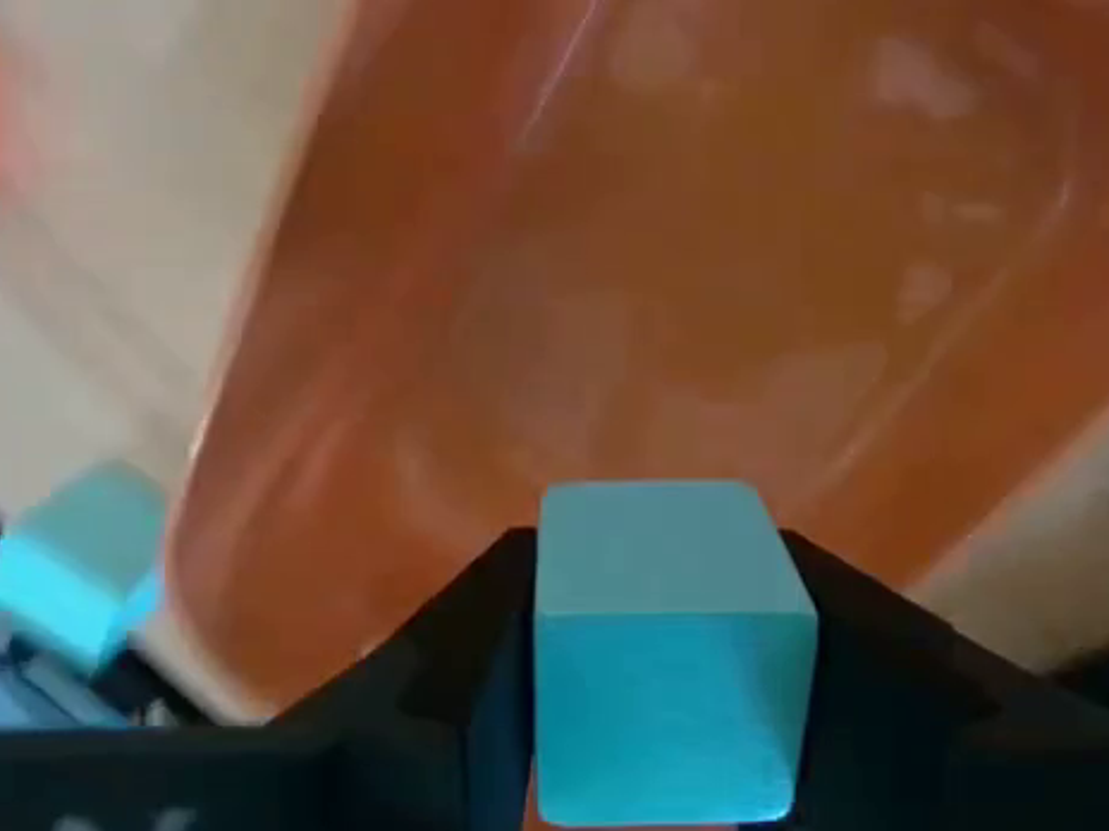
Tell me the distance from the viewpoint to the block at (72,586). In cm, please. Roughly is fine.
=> 18 cm
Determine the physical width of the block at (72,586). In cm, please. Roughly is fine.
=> 4 cm
